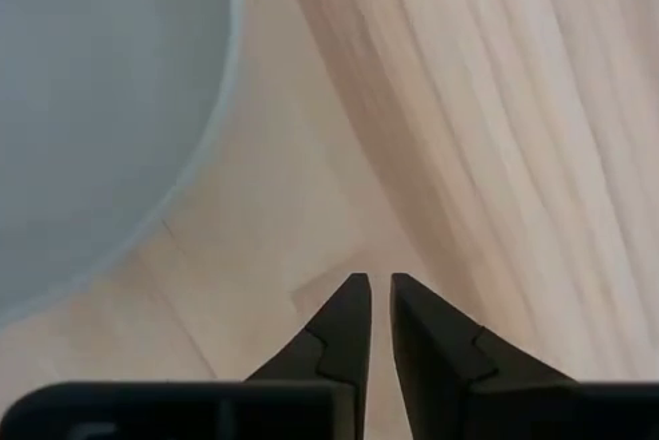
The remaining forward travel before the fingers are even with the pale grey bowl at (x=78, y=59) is 8.0 centimetres.
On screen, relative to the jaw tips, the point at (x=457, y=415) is lower.
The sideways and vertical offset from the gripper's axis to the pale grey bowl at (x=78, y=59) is 11.3 centimetres left and 5.4 centimetres up.
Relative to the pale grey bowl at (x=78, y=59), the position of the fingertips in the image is lower.
